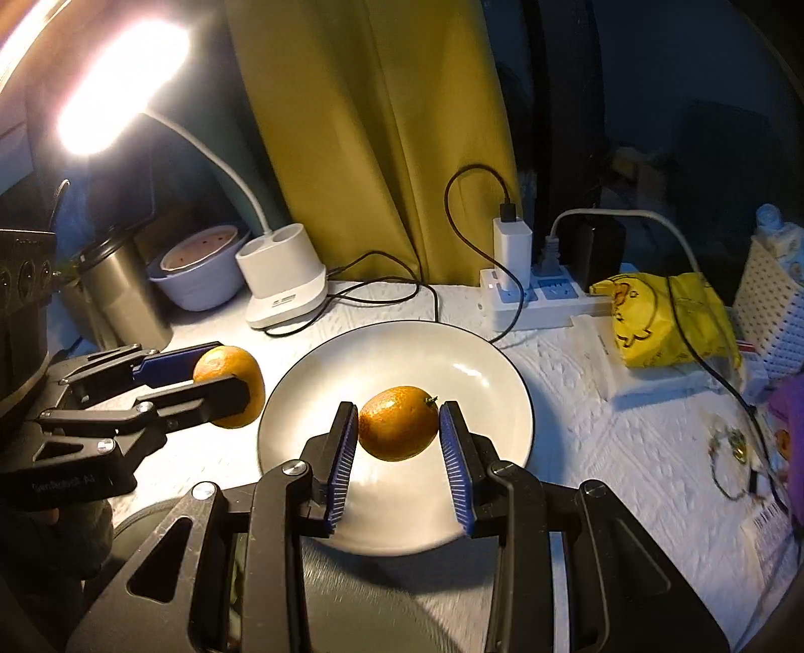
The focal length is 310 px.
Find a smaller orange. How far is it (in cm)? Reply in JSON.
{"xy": [397, 423], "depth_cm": 11.6}
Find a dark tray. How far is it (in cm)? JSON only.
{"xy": [351, 592], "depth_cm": 12.1}
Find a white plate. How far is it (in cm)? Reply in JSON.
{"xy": [482, 351], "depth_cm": 21.8}
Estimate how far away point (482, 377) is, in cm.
21.2
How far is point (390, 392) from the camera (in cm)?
12.5
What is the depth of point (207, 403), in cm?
10.8
